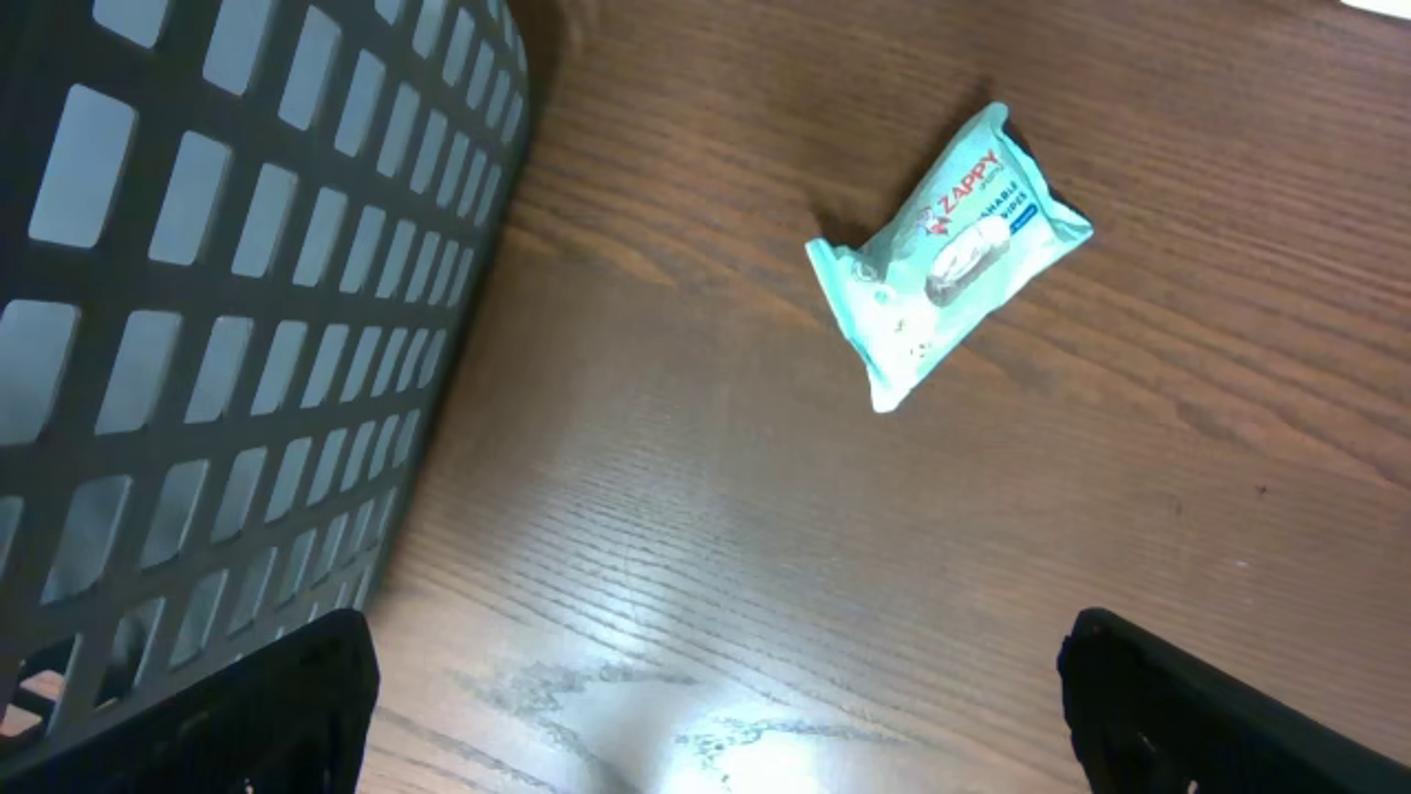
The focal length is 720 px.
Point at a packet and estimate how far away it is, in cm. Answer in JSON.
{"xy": [982, 230], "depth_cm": 29.7}
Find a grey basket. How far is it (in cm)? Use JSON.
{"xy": [261, 146], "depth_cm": 15.7}
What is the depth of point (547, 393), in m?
0.353
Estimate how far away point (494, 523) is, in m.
0.357
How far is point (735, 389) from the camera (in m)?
0.346
